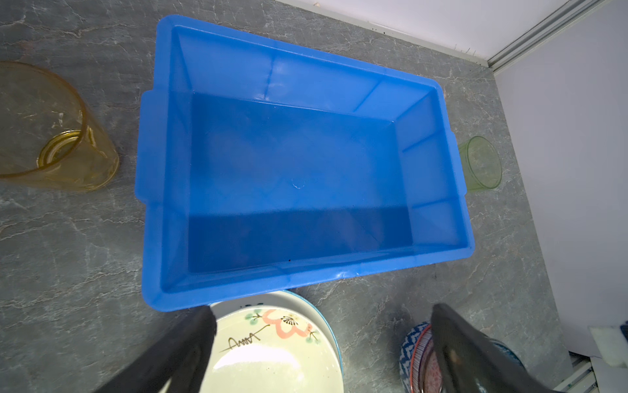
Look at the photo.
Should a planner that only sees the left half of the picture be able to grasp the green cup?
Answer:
No
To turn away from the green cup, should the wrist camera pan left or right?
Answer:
Left
